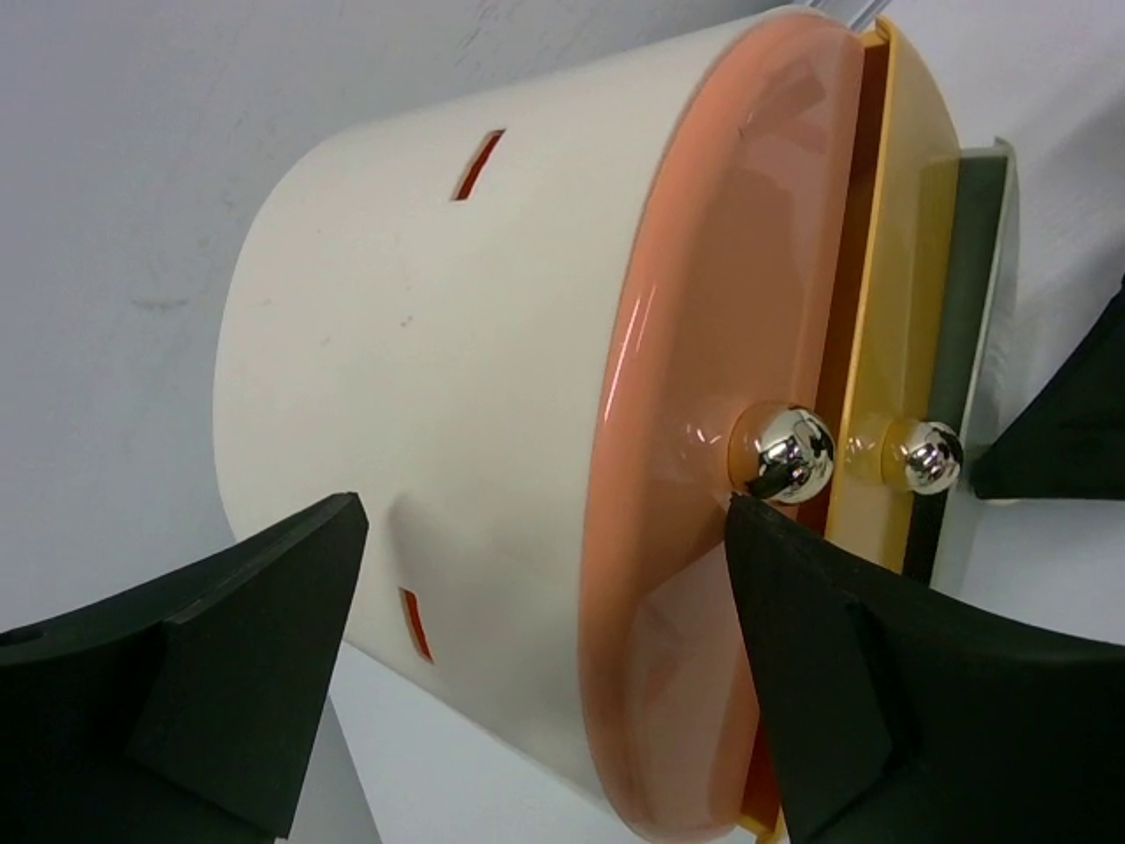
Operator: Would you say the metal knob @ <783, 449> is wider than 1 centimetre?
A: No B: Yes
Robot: B: Yes
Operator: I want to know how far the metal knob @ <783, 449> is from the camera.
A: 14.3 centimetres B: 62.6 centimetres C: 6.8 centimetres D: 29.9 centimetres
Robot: A: 14.3 centimetres
